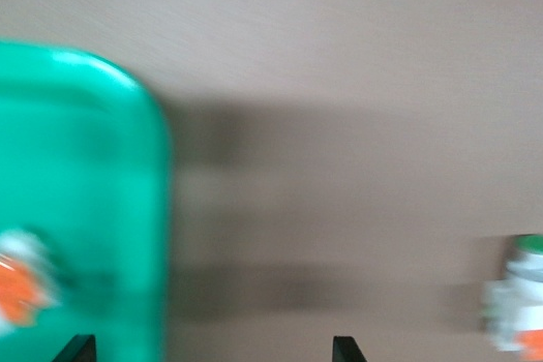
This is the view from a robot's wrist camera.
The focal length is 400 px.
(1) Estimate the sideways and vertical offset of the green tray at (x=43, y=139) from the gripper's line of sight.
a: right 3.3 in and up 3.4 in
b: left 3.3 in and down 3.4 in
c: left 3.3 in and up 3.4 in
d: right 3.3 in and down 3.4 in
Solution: c: left 3.3 in and up 3.4 in
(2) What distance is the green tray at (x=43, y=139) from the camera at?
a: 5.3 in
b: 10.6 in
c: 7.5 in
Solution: c: 7.5 in
